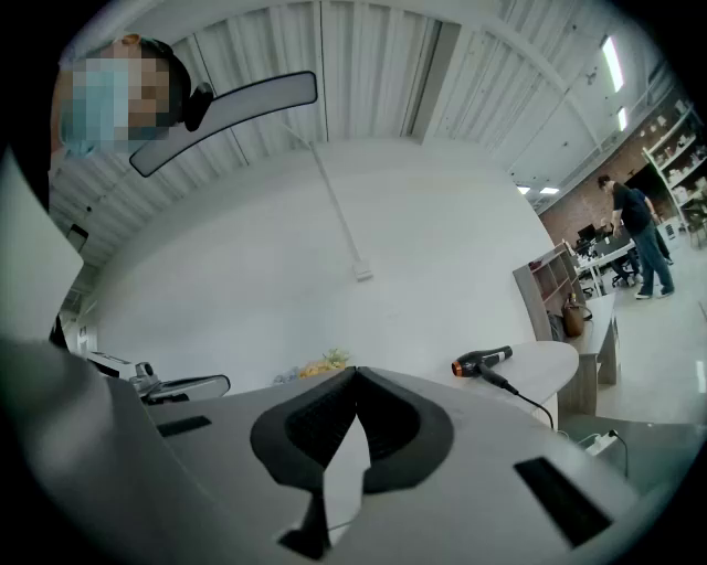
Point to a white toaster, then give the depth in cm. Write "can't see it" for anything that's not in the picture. can't see it
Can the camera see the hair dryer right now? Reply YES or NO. YES.
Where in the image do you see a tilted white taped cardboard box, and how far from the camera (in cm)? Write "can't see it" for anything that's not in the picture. can't see it
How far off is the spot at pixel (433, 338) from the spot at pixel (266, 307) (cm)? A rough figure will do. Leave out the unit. 88
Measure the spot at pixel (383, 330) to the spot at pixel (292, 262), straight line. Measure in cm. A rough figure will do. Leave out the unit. 61
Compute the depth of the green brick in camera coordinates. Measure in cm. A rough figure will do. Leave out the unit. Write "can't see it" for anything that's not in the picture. can't see it
